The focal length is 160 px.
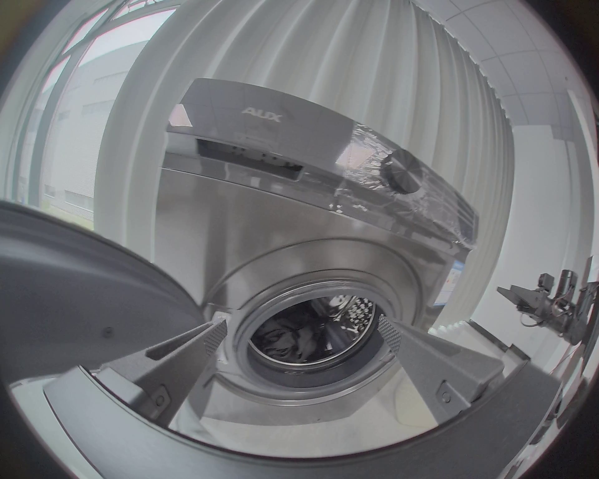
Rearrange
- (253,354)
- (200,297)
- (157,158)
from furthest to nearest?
(253,354) → (200,297) → (157,158)

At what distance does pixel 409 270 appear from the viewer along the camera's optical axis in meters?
0.232

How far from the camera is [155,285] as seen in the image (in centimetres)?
17.5

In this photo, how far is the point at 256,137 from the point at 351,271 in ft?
0.672

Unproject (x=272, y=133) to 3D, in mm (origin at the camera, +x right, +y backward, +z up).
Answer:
(-27, -149, 109)

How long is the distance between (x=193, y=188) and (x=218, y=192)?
29 mm

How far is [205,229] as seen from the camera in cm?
17.0

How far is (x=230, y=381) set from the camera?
249 mm

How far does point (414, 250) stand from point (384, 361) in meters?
0.298

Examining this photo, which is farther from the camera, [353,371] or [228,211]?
[353,371]

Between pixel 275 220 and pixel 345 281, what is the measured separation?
5.17 inches

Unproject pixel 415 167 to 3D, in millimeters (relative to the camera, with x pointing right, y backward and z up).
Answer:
(158, -178, 96)

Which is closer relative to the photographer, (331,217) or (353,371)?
(331,217)

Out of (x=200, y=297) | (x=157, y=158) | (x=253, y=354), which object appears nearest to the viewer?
(x=157, y=158)

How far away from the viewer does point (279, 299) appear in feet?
0.699

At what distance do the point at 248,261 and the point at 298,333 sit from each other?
1.047ft

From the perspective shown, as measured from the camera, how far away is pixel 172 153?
13.9 centimetres

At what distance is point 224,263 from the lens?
184 millimetres

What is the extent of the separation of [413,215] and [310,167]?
0.159 m

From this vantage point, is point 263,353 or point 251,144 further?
point 263,353

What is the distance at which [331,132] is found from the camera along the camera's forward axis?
16.2cm

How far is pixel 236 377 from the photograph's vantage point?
0.245 meters

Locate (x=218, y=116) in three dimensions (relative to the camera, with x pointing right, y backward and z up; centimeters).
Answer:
(-8.5, -13.5, 13.0)
